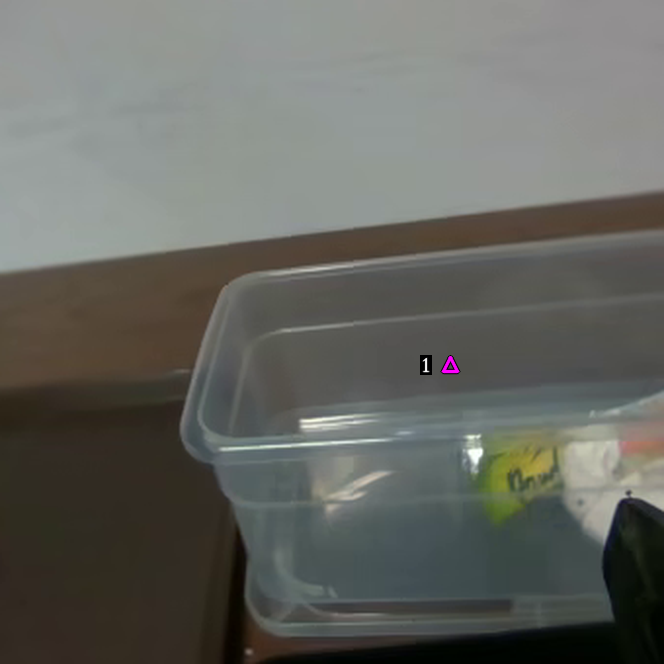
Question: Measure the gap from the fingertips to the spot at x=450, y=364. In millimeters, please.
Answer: 260 millimetres

